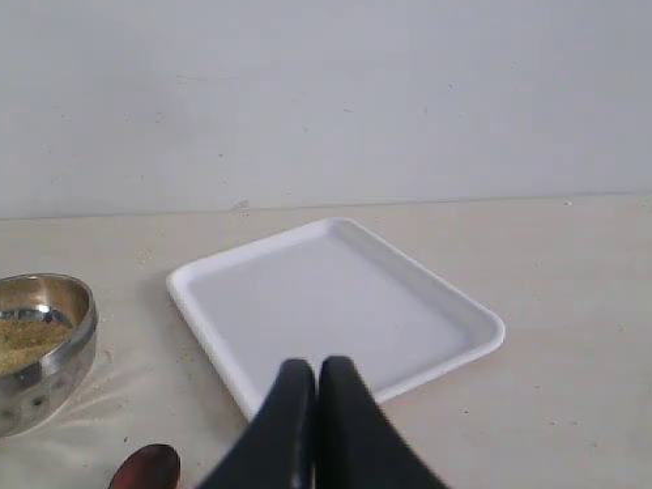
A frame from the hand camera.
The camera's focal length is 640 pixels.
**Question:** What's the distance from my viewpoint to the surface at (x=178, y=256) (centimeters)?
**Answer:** That's 64.0 cm.

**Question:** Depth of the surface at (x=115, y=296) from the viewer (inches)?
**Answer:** I'd say 23.0 in.

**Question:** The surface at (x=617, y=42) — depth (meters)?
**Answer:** Somewhere near 0.578 m.

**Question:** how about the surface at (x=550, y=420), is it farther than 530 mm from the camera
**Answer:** No.

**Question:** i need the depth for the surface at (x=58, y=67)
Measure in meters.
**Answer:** Around 0.674 m.

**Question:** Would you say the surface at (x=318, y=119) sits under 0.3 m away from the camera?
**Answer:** No.

